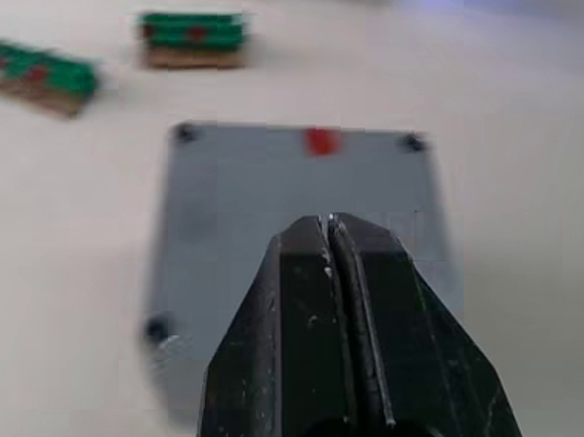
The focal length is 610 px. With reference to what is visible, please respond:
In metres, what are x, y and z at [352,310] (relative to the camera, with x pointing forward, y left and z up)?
(0.070, -0.007, -0.010)

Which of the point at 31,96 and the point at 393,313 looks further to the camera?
the point at 31,96

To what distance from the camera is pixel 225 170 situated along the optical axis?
6.68 inches

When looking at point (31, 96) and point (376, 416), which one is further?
point (31, 96)

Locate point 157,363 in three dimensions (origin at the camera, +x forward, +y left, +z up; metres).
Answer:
(0.147, 0.032, -0.035)

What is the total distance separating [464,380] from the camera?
6.4 cm

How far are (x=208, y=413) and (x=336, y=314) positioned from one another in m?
0.017

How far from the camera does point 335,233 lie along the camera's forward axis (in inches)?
3.28

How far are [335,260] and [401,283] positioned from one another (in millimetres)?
11

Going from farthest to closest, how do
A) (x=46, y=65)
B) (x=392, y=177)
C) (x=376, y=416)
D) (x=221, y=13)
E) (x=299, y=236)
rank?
(x=221, y=13) → (x=46, y=65) → (x=392, y=177) → (x=299, y=236) → (x=376, y=416)

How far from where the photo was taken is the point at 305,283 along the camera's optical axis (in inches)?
2.77

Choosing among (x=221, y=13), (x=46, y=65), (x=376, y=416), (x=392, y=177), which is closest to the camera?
(x=376, y=416)

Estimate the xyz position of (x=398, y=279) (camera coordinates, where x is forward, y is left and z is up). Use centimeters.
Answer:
(7.2, -1.2, -0.7)

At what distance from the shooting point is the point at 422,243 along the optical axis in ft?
0.511

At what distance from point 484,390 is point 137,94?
0.225 m

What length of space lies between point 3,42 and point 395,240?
0.229m

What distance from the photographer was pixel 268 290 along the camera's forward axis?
2.84 inches

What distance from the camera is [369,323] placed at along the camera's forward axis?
0.066 metres

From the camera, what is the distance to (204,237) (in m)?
0.157

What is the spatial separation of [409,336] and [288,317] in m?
0.013

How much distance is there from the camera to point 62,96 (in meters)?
0.249

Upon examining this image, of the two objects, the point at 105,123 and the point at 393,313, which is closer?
the point at 393,313

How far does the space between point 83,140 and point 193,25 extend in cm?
7.0
